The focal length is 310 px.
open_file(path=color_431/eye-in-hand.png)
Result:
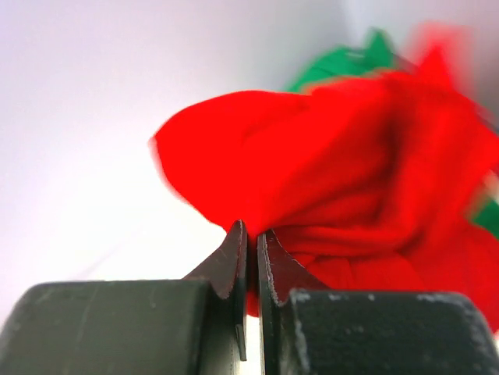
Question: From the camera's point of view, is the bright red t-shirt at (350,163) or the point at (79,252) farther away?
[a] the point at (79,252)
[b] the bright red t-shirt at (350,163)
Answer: a

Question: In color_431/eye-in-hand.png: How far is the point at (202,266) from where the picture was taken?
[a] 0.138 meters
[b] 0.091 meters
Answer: b

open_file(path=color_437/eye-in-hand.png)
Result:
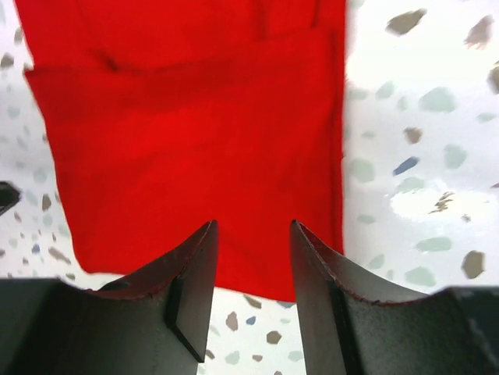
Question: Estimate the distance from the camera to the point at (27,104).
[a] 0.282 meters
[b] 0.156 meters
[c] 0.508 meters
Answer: a

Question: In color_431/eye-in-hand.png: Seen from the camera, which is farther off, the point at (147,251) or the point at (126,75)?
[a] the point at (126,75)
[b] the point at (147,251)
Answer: b

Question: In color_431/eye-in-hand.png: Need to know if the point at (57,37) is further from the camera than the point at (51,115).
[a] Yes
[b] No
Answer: b

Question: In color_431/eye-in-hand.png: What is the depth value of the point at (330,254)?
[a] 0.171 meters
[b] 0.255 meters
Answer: a

